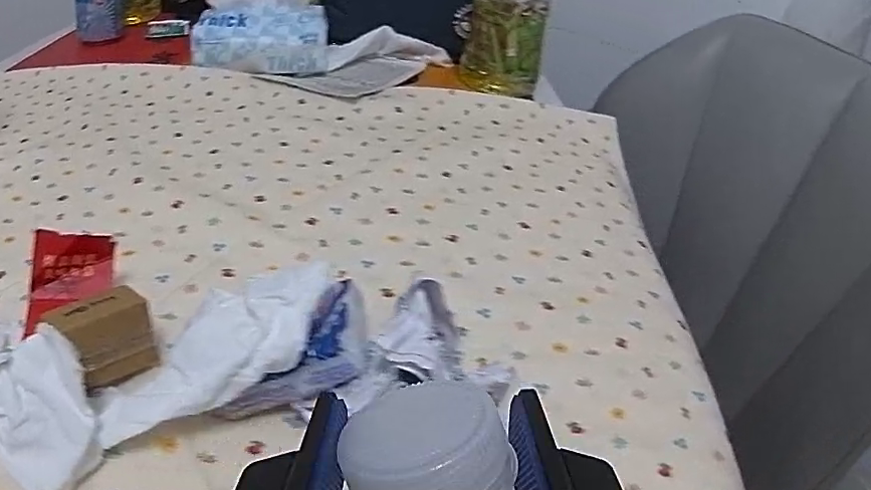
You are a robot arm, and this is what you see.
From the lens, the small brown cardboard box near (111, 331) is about 0.242 metres away.
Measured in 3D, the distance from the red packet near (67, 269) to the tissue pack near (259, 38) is 0.367 metres.
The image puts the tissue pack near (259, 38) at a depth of 0.572 metres.
